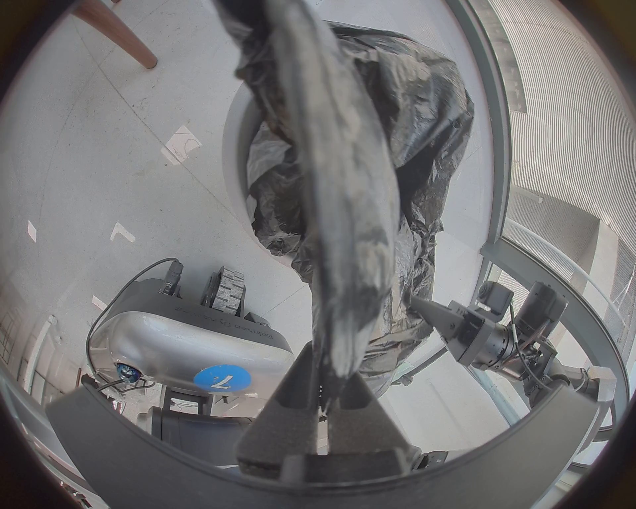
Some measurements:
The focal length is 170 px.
I'd like the distance from the camera to the point at (417, 203). Answer in centimetres. A rough figure will do.
Answer:
16 cm
How far off is the point at (430, 203) from whoever took this picture? Answer in centimetres. A rough figure will do.
Answer:
15 cm
How far from the camera would you say the point at (263, 316) is? Answer in centimetres. A rough figure will do.
Answer:
53 cm
how far apart the point at (263, 316) and the point at (430, 203)
Answer in centimetres. A rough figure will do.
Answer:
54 cm
